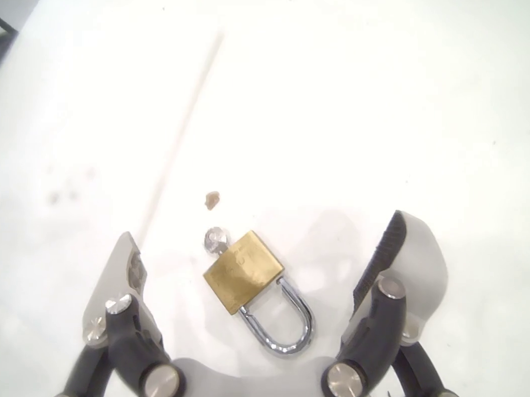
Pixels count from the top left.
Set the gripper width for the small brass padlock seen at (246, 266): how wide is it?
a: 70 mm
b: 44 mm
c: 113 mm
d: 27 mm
b
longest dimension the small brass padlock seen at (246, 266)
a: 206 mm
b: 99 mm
b
